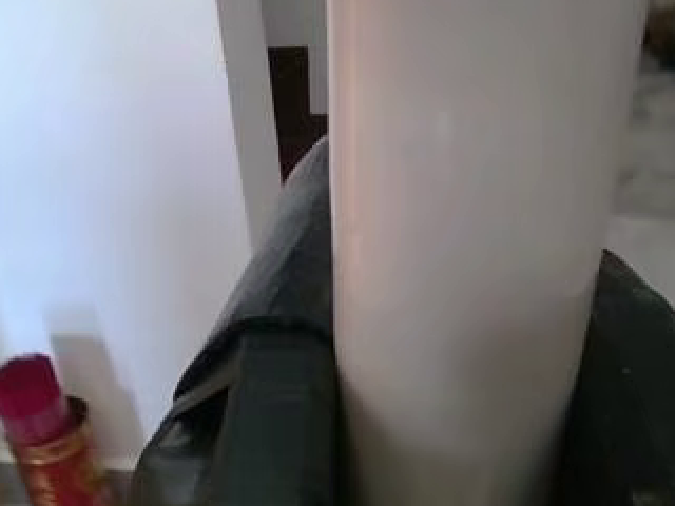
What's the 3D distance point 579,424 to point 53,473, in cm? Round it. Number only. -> 109
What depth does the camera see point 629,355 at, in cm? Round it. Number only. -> 6
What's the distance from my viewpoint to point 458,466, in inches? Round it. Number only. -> 3
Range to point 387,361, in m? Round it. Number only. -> 0.06
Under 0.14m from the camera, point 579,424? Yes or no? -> yes
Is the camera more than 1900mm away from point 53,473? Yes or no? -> no
